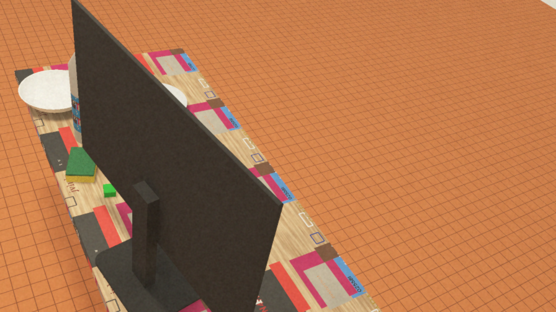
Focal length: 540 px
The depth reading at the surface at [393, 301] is 2.18 m.
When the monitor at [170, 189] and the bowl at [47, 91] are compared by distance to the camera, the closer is the monitor.
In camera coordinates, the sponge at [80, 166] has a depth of 1.36 m.
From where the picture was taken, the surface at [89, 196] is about 1.33 m away.
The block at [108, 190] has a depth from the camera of 1.33 m.
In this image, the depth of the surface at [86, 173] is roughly 1.34 m.
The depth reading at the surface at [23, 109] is 2.63 m.
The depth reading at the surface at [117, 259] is 1.20 m.
